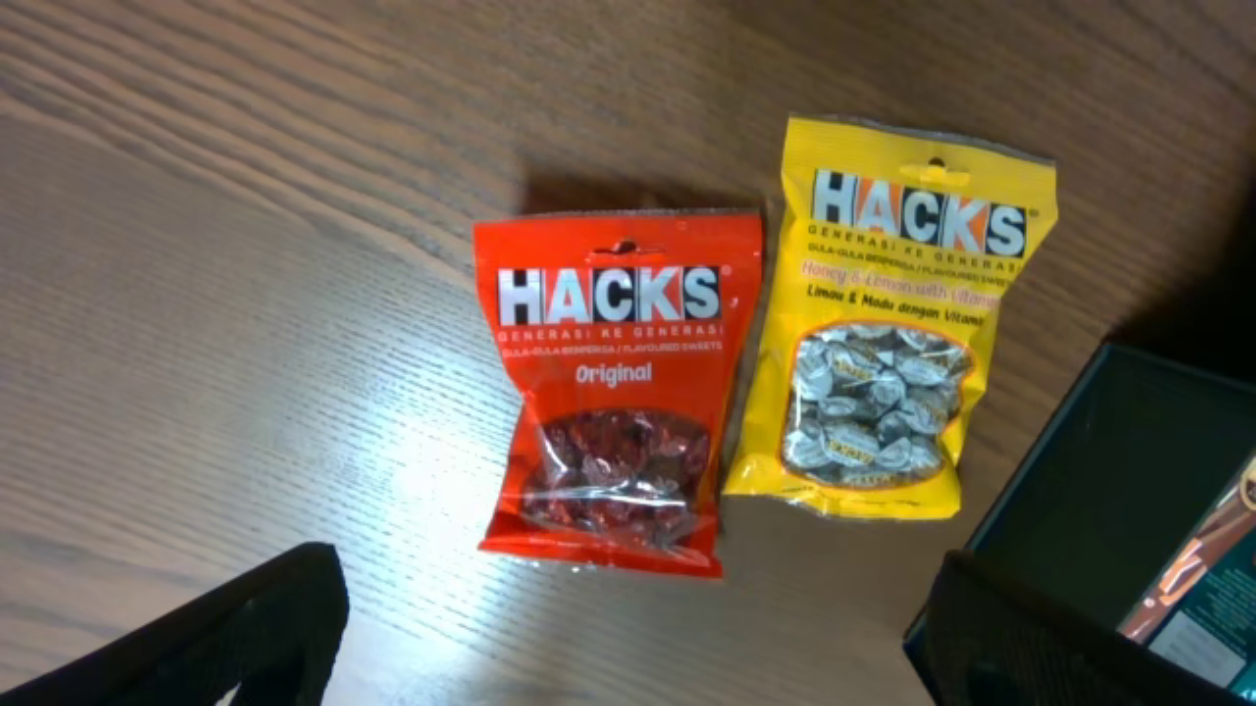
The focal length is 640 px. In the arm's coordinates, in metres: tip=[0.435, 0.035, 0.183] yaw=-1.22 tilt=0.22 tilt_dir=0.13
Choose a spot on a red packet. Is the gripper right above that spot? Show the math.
Red packet: pixel (617, 293)
Spot straight below the gripper: (610, 339)
Offset right in the image ~ 0.002 m
Offset up in the image ~ 0.018 m
Image right, in the arm's axes = (cos(yaw), sin(yaw)) = (cos(-1.22), sin(-1.22)) = (0.344, -0.939)
Image up, in the arm's axes = (-sin(yaw), cos(yaw)) = (0.939, 0.344)
Move = offset right * image right + offset up * image up = 0.002 * (0.344, -0.939) + 0.018 * (0.939, 0.344) = (0.018, 0.004) m
Goal = tip + move = (0.435, 0.035) + (0.018, 0.004) = (0.453, 0.039) m
Length of the move = sqrt(0.018**2 + 0.004**2) = 0.018 m
Lined up (within 0.02 m)? 0.018 < 0.02, so yes
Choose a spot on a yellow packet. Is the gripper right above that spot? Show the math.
Yellow packet: pixel (917, 224)
Spot straight below the gripper: (610, 339)
Offset right in the image ~ 0.123 m
Offset up in the image ~ 0.045 m
Image right, in the arm's axes = (cos(yaw), sin(yaw)) = (cos(-1.22), sin(-1.22)) = (0.344, -0.939)
Image up, in the arm's axes = (-sin(yaw), cos(yaw)) = (0.939, 0.344)
Move = offset right * image right + offset up * image up = 0.123 * (0.344, -0.939) + 0.045 * (0.939, 0.344) = (0.085, -0.100) m
Goal = tip + move = (0.435, 0.035) + (0.085, -0.100) = (0.520, -0.065) m
Length of the move = sqrt(0.085**2 + (-0.100)**2) = 0.131 m
Lined up (within 0.02 m)? 0.131 >= 0.02, so no
